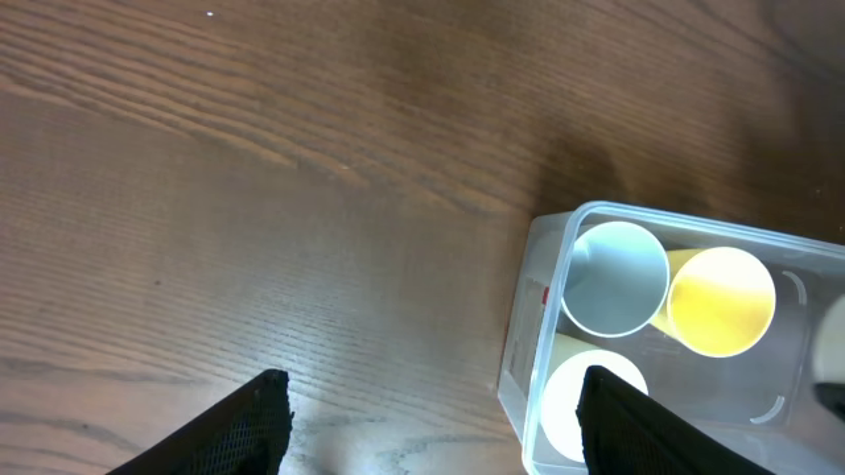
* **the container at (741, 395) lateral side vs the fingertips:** right
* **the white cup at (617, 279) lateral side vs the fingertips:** right
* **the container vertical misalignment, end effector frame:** 23.9 centimetres down
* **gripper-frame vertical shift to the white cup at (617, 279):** 9.9 centimetres down
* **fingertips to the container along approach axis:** 22.6 centimetres
